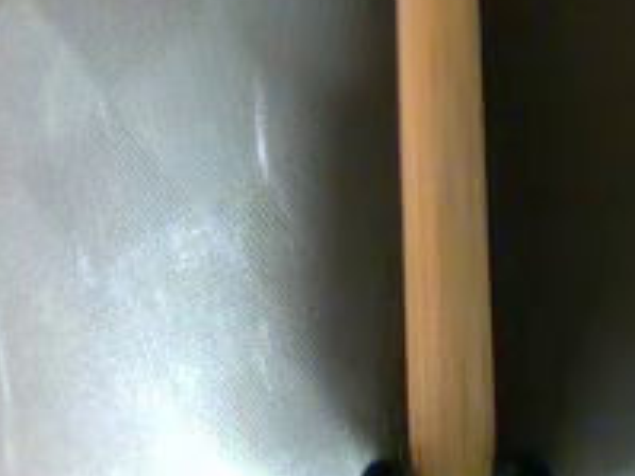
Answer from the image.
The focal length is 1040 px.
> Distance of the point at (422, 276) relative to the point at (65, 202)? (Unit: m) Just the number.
0.035
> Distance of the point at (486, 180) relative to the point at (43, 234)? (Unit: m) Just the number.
0.042
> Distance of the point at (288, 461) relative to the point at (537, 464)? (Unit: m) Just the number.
0.026
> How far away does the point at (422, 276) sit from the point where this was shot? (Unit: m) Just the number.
0.089
